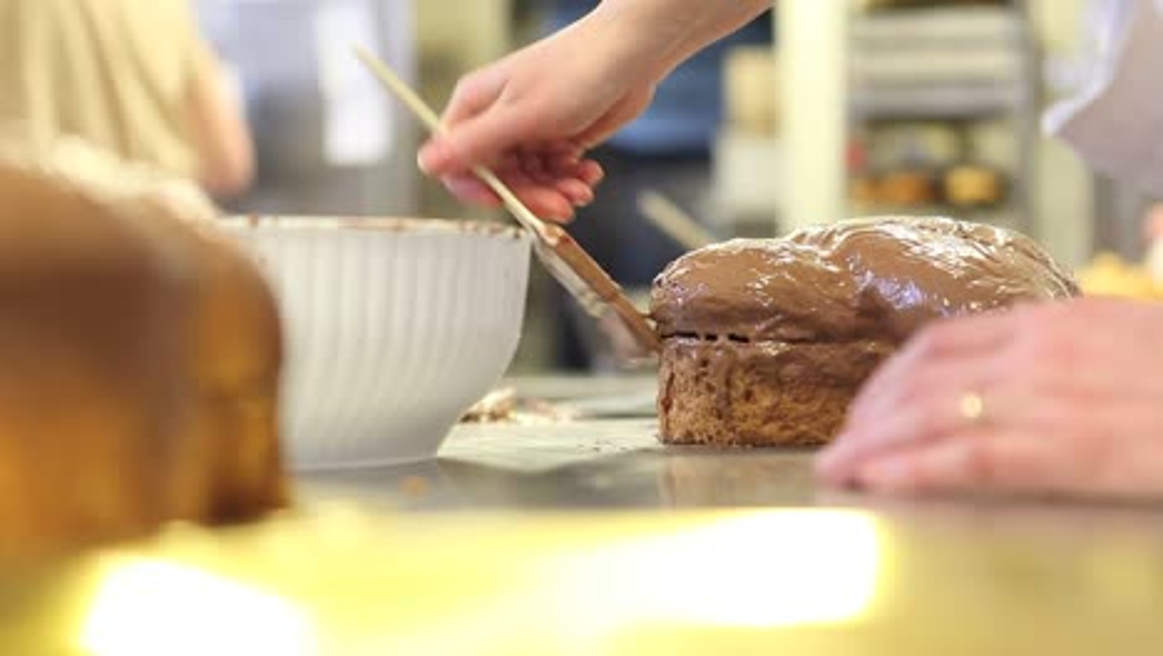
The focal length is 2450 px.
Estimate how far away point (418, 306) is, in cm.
132.5
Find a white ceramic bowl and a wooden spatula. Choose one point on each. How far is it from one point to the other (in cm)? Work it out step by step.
White ceramic bowl: pixel (386, 329), depth ~ 131.7 cm
Wooden spatula: pixel (542, 232), depth ~ 145.8 cm
Difference across the image ~ 10.0 cm
Depth difference = 145.8 - 131.7 = 14.1 cm
Distance = sqrt(difference across the image**2 + depth difference**2) = sqrt(10.0**2 + 14.1**2) = 17.3 cm
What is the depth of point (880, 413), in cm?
112.8
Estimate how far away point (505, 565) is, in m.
0.968
